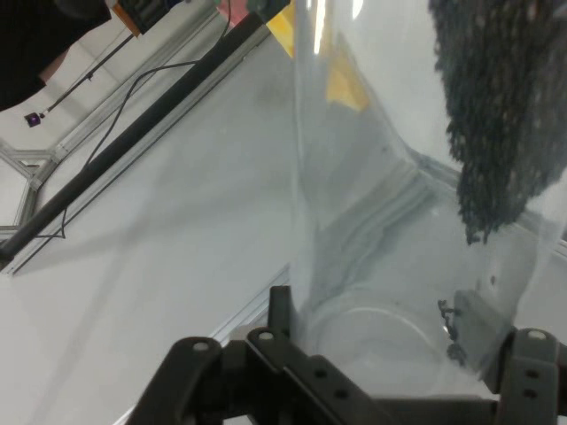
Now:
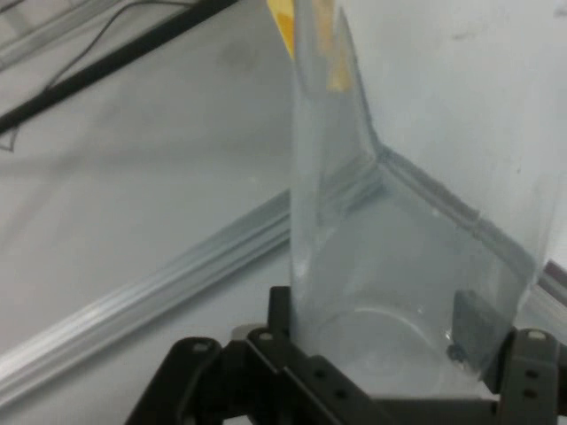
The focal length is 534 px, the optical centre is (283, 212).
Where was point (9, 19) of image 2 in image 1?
[66, 108]
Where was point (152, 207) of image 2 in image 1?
[216, 257]
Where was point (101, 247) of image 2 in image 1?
[175, 306]
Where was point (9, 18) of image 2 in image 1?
[66, 107]
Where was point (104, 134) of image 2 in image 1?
[162, 196]
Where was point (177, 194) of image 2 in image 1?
[237, 240]
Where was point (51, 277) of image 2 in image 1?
[135, 344]
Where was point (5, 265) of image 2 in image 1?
[93, 339]
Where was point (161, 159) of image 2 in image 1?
[217, 209]
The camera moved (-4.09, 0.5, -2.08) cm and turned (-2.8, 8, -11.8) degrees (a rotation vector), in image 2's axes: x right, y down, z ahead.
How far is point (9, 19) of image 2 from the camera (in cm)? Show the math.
Same point in image 1: (66, 108)
Lens distortion: small
With the camera's turn undone = (66, 108) rotated by (2.8, -8, 11.8) degrees = (2, 19)
Parallax in x = 2 - 9 = -7 px, too small to triangulate
Depth: about 353.0 cm
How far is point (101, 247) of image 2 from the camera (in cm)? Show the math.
Same point in image 1: (175, 306)
Lens distortion: small
With the camera's turn undone = (175, 306) rotated by (2.8, -8, 11.8) degrees = (81, 250)
Parallax in x = 81 - 101 = -20 px
Pixels from centre = 81 - 283 = -202 px
Depth = (focal length * move right - pixels from centre * move ahead) / parallax = (534 * (-4.09) - (-202) * (-2.08)) / (-20) = (-2184.06 - 420.16) / (-20) = -2604.22 / (-20) = 130.2 cm
